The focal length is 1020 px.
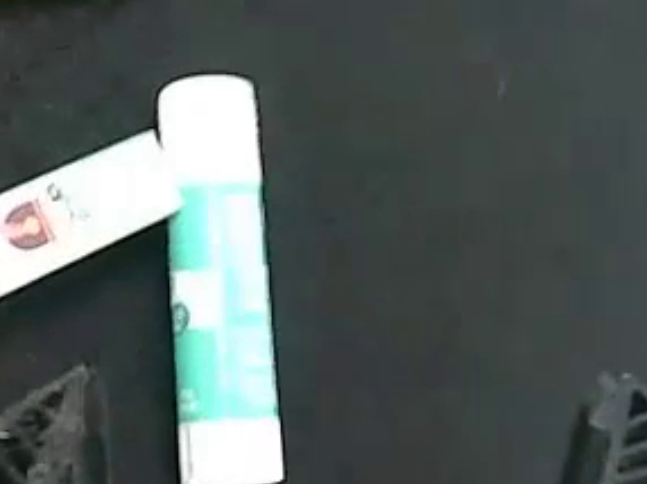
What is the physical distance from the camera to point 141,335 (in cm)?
22.0

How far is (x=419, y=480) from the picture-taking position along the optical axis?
0.259 m

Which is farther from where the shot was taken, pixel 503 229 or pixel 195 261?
pixel 503 229

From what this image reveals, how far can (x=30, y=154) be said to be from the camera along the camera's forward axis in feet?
0.696

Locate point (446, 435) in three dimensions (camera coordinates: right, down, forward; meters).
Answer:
(0.031, 0.050, 0.267)

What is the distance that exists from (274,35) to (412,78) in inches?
1.75

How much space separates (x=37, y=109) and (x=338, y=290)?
0.282 feet

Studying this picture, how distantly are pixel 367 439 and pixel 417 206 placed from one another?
0.208 ft

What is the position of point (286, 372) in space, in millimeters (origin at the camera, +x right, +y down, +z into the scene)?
(-9, 31, 241)

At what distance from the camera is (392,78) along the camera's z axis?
278 millimetres

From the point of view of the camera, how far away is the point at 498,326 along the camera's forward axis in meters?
0.284

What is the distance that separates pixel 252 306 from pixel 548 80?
0.143 metres

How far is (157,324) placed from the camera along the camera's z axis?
223 mm

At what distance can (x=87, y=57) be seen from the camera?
8.83 inches

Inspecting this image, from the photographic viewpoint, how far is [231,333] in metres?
0.208

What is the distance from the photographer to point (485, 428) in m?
0.275

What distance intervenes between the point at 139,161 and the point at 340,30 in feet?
0.274

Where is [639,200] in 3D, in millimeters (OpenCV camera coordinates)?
(95, -13, 328)

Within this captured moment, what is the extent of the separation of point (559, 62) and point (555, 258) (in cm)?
6.1

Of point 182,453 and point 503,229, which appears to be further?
point 503,229

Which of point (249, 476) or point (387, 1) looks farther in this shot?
point (387, 1)
